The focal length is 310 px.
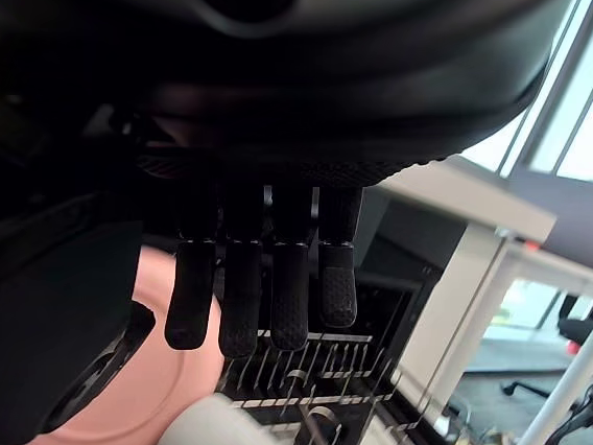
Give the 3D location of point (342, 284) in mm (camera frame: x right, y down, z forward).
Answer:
(19, 26, 129)

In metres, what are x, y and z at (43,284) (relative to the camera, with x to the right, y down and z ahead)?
(-0.051, 0.013, 0.063)

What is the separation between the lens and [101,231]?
7.1 cm

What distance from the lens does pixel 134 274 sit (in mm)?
87

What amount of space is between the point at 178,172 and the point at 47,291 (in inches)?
1.43

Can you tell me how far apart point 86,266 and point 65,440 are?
0.835ft

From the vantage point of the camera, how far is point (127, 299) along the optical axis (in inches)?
3.41

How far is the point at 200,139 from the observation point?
63mm

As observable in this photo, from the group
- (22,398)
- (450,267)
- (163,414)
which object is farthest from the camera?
(450,267)

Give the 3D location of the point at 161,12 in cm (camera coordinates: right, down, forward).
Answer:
(-1.8, -2.9, 4.3)

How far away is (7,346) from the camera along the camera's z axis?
61 millimetres

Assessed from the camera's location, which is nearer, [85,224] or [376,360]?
[85,224]

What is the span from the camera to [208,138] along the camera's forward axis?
0.063 meters

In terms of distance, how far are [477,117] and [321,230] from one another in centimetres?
7.8

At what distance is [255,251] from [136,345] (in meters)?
0.058

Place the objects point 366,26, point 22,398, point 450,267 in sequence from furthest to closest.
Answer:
point 450,267, point 22,398, point 366,26

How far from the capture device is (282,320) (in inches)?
4.90

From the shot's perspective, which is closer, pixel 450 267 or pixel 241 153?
pixel 241 153

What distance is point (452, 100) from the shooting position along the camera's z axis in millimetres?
56

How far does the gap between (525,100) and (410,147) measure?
2.4 cm

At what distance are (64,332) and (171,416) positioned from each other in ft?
0.807

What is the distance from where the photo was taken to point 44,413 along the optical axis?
72 millimetres
